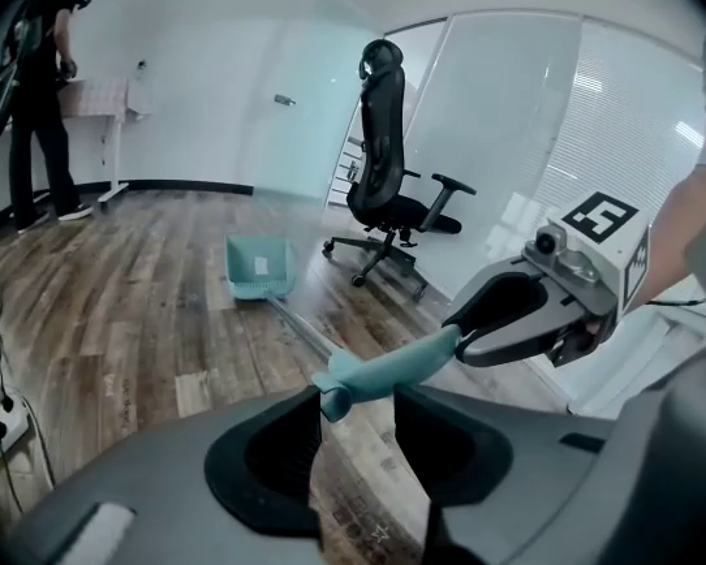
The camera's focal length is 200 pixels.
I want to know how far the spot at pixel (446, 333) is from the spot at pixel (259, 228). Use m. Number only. 1.375
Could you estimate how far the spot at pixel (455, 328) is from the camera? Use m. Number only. 0.145
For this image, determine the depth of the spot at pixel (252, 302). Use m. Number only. 0.660
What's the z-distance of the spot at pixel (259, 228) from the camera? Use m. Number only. 1.249
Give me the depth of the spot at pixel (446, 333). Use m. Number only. 0.140
